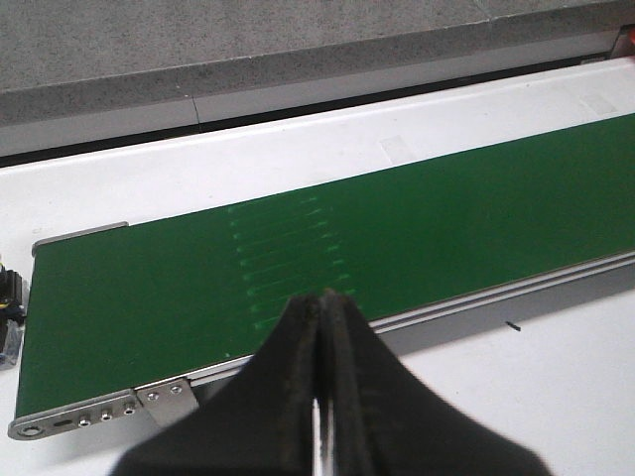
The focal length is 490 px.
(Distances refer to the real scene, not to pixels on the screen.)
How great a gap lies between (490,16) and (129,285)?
0.510 m

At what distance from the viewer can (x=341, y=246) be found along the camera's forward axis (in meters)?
0.398

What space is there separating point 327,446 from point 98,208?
0.491 meters

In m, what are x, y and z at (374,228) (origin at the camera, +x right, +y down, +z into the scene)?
(0.047, 0.011, 0.410)

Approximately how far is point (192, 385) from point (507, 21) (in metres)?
0.542

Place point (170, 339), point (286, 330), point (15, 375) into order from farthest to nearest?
point (15, 375), point (170, 339), point (286, 330)

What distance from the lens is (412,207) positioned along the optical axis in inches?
16.73

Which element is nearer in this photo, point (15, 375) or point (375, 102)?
point (15, 375)

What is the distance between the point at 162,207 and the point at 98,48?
207 mm

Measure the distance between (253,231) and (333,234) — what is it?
0.068 m

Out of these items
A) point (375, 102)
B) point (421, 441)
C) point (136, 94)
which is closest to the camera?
point (421, 441)

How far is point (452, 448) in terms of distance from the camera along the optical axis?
6.0 centimetres

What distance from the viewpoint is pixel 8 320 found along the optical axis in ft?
1.353

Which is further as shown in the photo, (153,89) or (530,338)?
(153,89)

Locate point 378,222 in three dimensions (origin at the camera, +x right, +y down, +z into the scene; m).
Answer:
(0.051, 0.006, 0.415)

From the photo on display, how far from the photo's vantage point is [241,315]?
35.8 centimetres

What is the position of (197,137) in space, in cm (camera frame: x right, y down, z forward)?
(-14.9, -9.8, 60.5)

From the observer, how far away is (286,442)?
2.39 inches

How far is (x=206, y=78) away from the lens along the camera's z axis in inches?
21.99

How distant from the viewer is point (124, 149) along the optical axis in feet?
1.945

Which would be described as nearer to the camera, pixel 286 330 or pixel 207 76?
pixel 286 330

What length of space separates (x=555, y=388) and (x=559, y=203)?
152 mm

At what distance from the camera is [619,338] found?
410 millimetres
